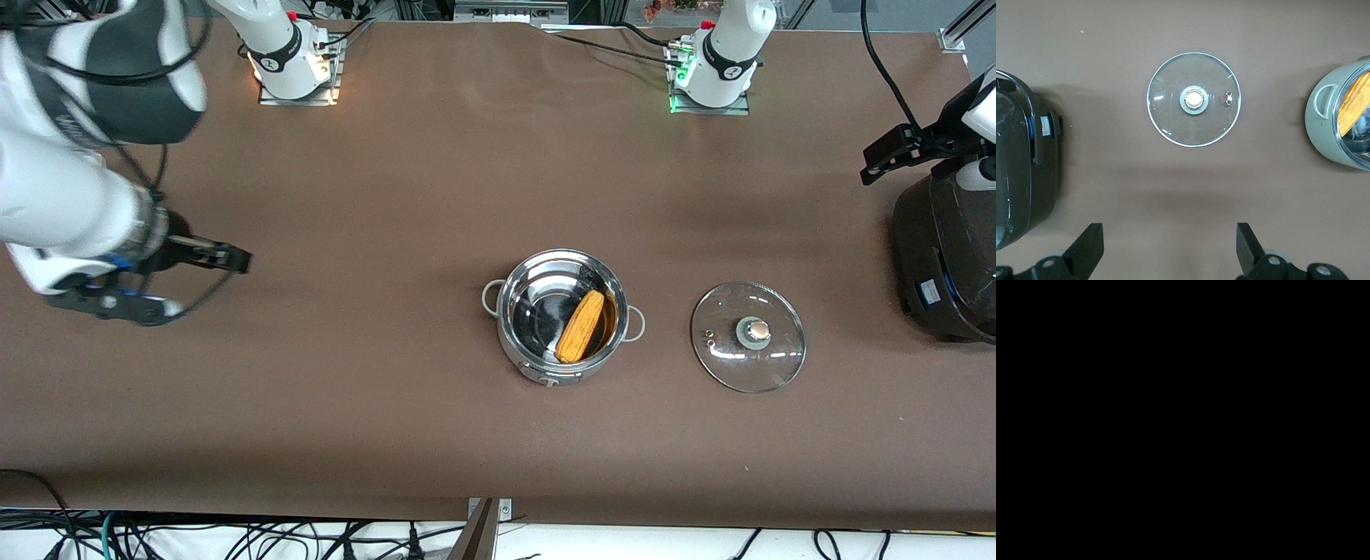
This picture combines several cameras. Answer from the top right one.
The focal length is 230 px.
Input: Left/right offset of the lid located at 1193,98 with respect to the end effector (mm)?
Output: 31 mm right.
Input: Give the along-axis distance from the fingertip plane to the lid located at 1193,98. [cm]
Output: 40.3 cm.
